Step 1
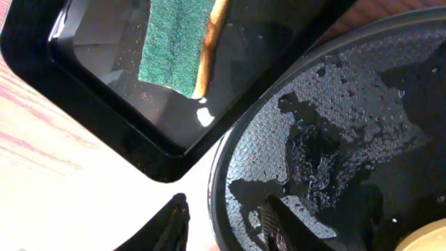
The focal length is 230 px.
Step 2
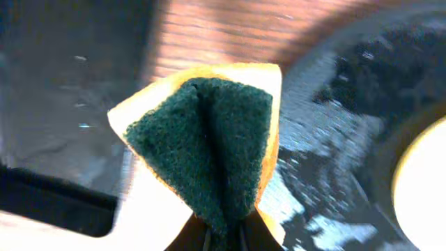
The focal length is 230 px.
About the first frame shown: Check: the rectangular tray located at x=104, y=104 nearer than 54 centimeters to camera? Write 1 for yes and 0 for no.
1
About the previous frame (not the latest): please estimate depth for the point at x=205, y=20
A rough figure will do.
Approximately 17 centimeters.
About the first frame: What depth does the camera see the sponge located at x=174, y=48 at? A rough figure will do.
Approximately 17 centimeters.
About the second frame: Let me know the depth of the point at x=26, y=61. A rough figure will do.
Approximately 24 centimeters.
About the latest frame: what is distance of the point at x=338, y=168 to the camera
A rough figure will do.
Approximately 25 centimeters.
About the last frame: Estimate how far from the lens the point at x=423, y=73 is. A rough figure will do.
Approximately 22 centimeters.
